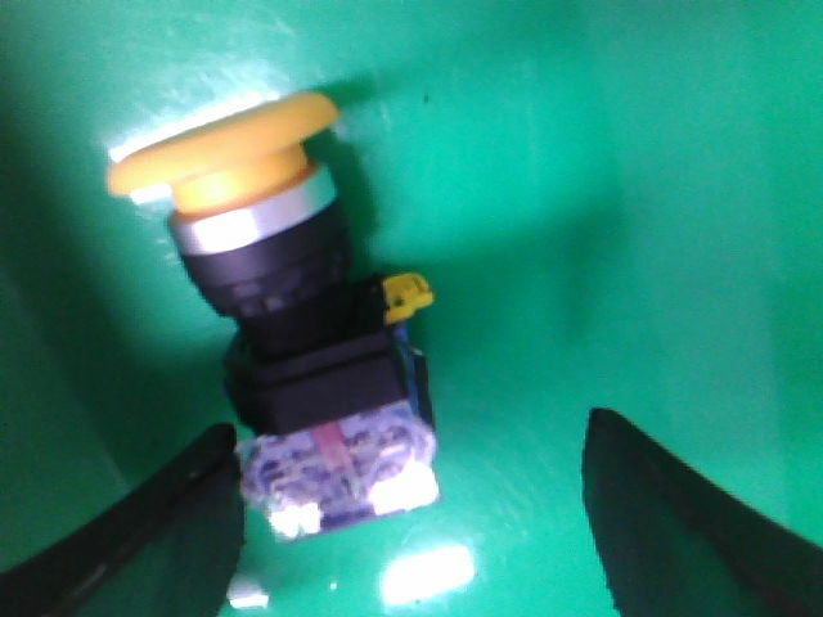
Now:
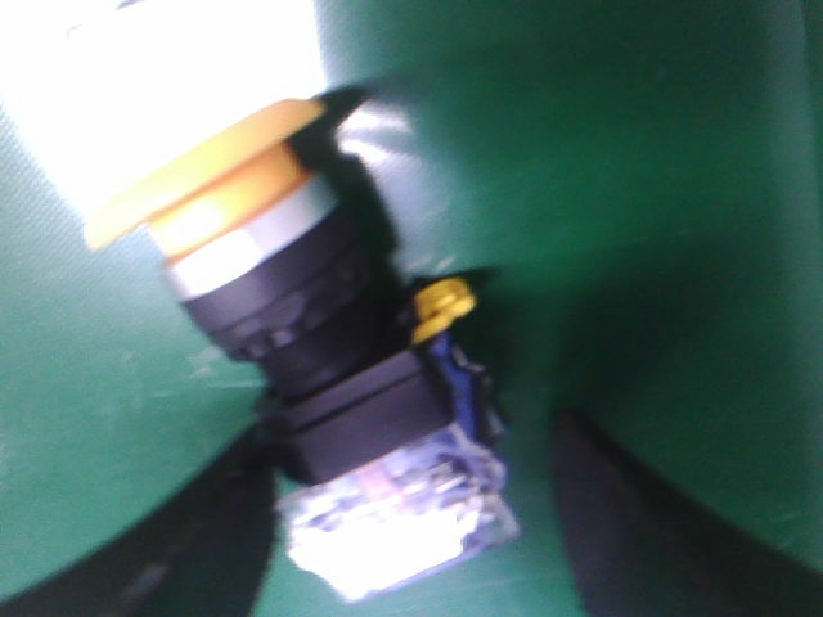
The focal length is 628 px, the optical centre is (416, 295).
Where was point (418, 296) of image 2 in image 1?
moved
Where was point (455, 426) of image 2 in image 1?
moved
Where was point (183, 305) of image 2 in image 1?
moved
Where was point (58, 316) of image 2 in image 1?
out of view
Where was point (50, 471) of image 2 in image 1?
out of view
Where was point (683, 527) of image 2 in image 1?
on the gripper
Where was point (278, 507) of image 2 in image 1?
on the gripper
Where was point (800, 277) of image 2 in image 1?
out of view
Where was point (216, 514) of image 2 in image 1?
on the gripper
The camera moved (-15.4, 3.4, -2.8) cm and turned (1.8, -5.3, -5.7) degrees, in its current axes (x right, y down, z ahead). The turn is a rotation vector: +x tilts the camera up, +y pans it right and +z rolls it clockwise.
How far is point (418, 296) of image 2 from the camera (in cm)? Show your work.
Match in image 1: it moved, so can't triangulate
Estimated depth ≈ 10.6 cm
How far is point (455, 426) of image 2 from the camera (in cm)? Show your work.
Match in image 1: it moved, so can't triangulate
Estimated depth ≈ 9.7 cm
